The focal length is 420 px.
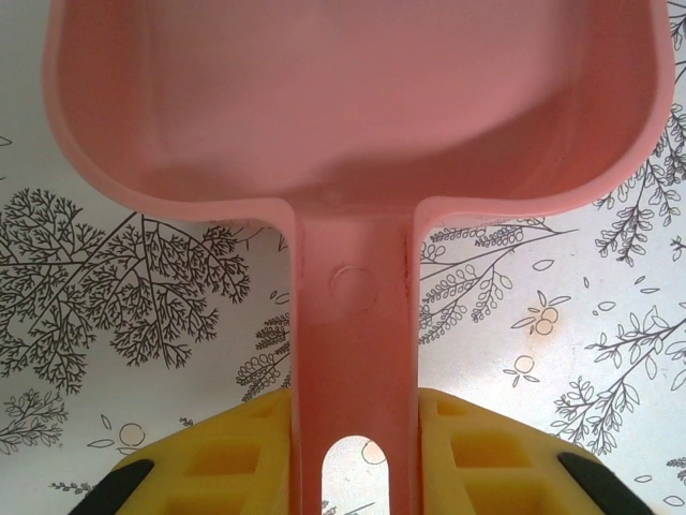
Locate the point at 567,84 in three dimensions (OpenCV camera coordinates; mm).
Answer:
(61, -48, 114)

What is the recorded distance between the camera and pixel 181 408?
0.124 metres

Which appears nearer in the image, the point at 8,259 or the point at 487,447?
the point at 487,447

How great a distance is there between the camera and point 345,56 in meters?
0.118

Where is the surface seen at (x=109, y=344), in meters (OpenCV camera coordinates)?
(-0.070, 0.026, 0.123)

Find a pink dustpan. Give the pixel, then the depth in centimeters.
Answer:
(354, 98), 11.8 centimeters

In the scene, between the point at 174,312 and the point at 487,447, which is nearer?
the point at 487,447

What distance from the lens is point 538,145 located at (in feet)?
0.380

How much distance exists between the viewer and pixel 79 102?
95mm

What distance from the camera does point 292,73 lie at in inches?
4.66

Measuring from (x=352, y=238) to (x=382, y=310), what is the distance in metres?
0.016

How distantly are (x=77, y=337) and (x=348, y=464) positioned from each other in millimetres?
90

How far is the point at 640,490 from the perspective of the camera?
129 millimetres

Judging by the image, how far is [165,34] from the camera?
0.118 m

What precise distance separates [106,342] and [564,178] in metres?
0.135

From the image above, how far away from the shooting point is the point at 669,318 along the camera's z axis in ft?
0.416

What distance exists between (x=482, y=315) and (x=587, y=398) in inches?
1.65

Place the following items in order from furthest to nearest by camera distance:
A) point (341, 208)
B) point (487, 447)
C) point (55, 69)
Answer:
point (341, 208) > point (55, 69) > point (487, 447)
